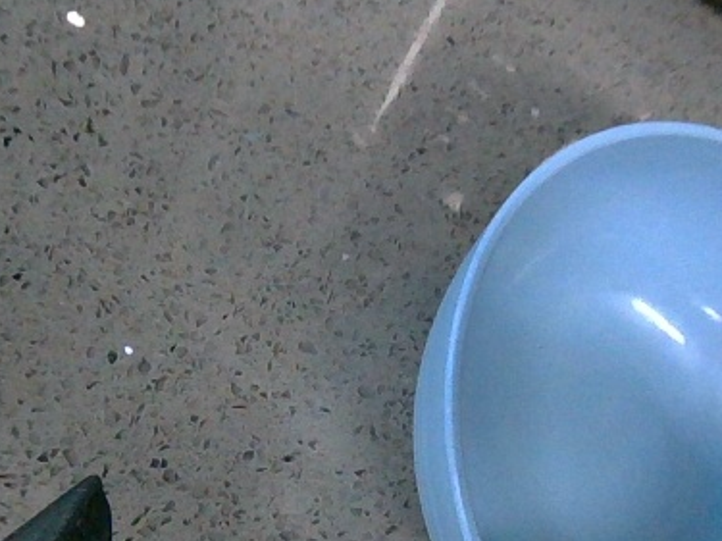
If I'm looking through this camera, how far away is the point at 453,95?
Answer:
22.5 cm
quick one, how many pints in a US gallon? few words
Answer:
8 pints
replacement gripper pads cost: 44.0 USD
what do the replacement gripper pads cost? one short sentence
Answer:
The replacement gripper pads cost 44.0 USD.
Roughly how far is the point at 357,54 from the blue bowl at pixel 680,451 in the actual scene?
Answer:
14.1 cm
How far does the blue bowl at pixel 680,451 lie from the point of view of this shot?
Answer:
21.0 cm
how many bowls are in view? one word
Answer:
One
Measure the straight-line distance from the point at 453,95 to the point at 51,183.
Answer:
11.3 cm
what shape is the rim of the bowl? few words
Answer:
Round, curved rim
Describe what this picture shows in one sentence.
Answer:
A light blue bowl, partly cut off at the right edge, sits on a grey-brown speckled surface, with a dark object poking into the bottom-left corner.
